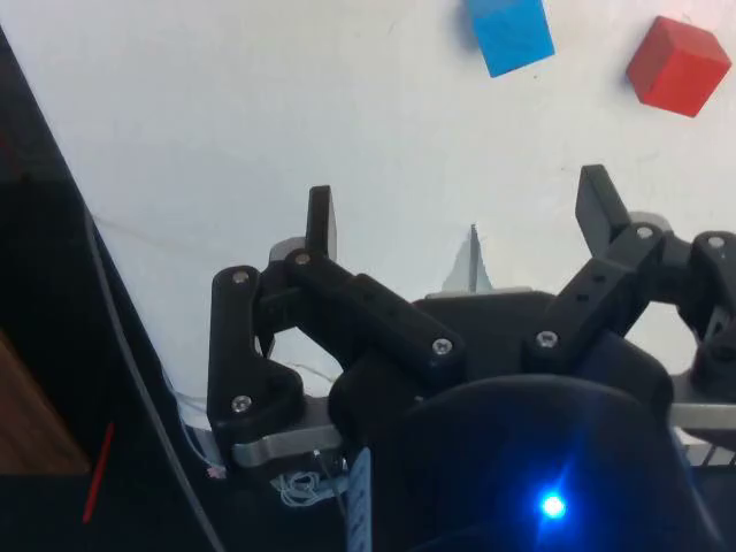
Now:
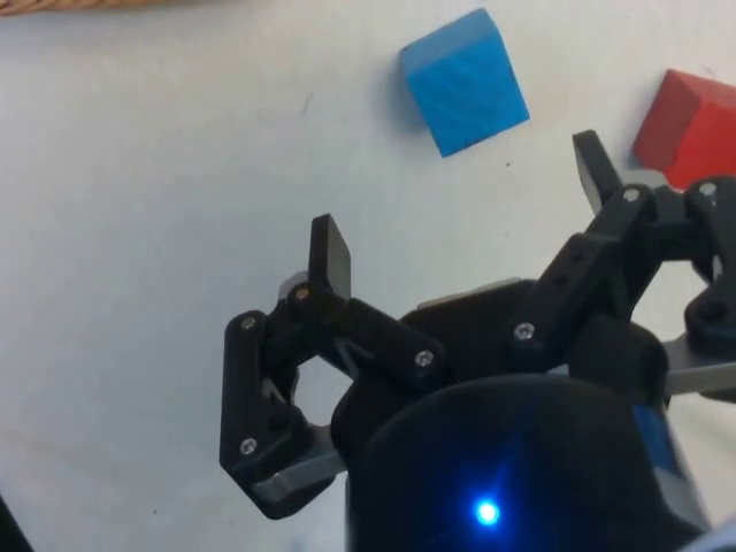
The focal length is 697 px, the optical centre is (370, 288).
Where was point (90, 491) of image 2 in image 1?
[197, 302]
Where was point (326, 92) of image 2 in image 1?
[407, 19]
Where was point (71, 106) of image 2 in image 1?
[220, 21]
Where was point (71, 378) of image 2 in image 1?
[194, 218]
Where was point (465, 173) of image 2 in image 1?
[502, 82]
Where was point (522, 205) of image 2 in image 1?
[541, 107]
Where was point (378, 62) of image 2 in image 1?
[448, 0]
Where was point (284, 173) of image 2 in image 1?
[369, 76]
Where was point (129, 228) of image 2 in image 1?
[250, 111]
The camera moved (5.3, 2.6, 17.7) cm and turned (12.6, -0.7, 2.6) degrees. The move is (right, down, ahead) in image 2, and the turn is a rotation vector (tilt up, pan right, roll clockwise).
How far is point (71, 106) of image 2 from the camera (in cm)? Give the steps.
Same point in image 1: (220, 21)
Lens distortion: small
Corrected for the turn = (220, 21) rotated by (-12.6, 0.7, -2.6) degrees = (229, 192)
Shift in x = 229 − 71 = 158 px
Pixels from centre = 229 − 370 = -141 px
Depth = (focal length × move right − pixels from centre × move ahead) / shift = (697 × 5.3 − (-141) × 17.7) / 158 = (3694.1 − (-2495.7)) / 158 = 6189.8 / 158 = 39.2 cm
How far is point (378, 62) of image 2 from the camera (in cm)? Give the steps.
Same point in image 1: (448, 0)
Lens distortion: small
Corrected for the turn = (448, 0) rotated by (-12.6, 0.7, -2.6) degrees = (443, 164)
Shift in y = 164 − 62 = 102 px
Pixels from centre = 164 − 288 = -124 px
Depth = (focal length × move down − pixels from centre × move ahead) / shift = (697 × 2.6 − (-124) × 17.7) / 102 = (1812.2 − (-2194.8)) / 102 = 4007 / 102 = 39.3 cm
